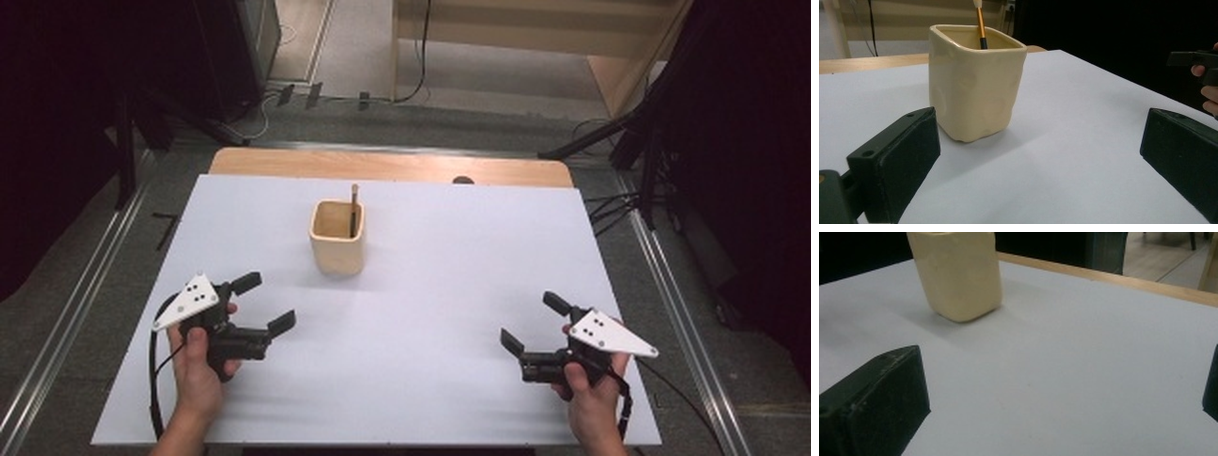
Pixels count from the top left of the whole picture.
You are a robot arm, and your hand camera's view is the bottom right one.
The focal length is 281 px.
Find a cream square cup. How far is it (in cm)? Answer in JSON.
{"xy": [956, 268], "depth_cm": 31.7}
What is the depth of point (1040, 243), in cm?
145.8
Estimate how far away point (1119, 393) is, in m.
0.247
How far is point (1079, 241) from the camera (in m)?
1.537
